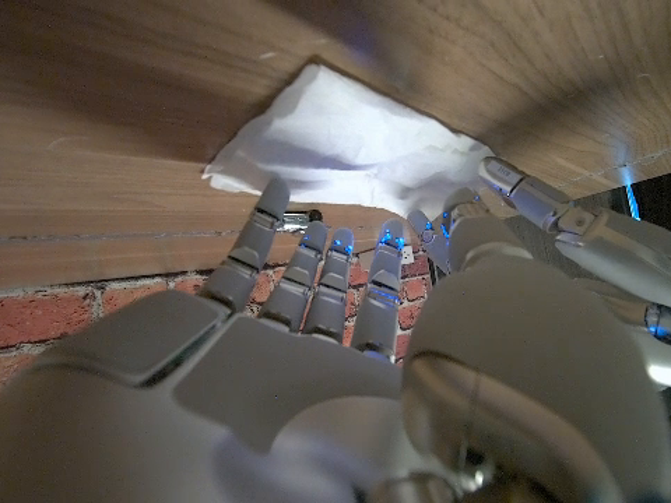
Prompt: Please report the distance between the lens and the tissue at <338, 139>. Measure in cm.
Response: 15.4 cm or so.

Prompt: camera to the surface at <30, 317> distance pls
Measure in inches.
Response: About 17.0 in.

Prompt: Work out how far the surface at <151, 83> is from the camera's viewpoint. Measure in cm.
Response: Roughly 10.9 cm from the viewpoint.

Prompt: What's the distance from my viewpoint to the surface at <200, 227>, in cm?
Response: About 29.5 cm from the camera.

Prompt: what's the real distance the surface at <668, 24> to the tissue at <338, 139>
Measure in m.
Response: I'd say 0.140 m.

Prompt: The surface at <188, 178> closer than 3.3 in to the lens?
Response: no

